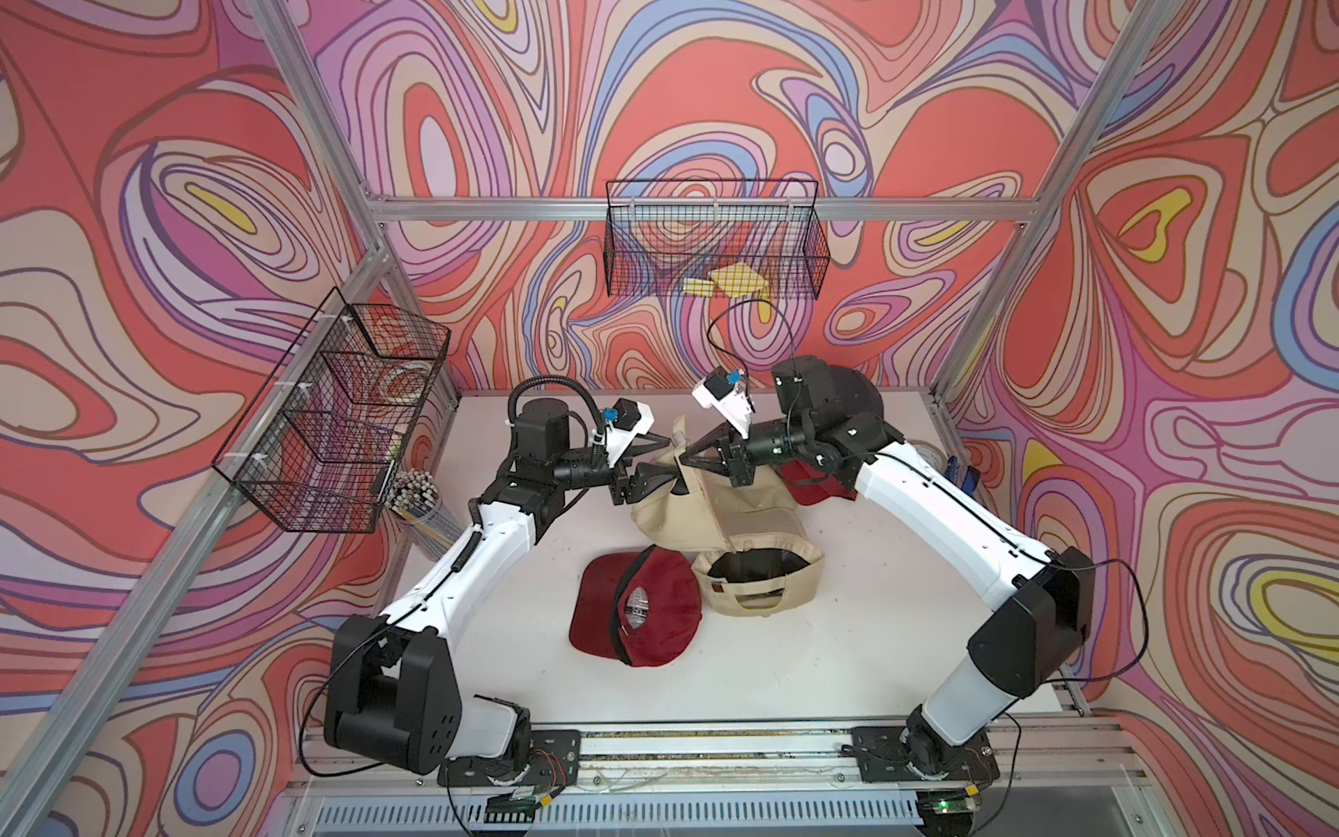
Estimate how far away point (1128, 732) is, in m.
0.766
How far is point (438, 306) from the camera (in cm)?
107.7
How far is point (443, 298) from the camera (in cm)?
106.8
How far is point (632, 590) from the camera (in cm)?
87.7
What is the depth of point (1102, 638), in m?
0.814
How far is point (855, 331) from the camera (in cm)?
114.2
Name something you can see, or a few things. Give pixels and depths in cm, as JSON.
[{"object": "dark red cap front", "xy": [644, 607], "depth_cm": 89.0}, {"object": "grey Colorado cap", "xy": [832, 390], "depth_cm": 60.7}]
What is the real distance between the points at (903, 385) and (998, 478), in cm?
32.1
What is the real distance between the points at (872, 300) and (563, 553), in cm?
81.5
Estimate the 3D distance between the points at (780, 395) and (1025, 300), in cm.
68.8
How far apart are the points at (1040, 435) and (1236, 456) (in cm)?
32.5
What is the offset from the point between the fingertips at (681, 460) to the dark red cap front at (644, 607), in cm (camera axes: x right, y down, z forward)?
-6.2, 26.4, 17.1
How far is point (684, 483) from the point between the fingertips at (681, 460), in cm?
3.4
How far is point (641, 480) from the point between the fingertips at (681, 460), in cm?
7.3
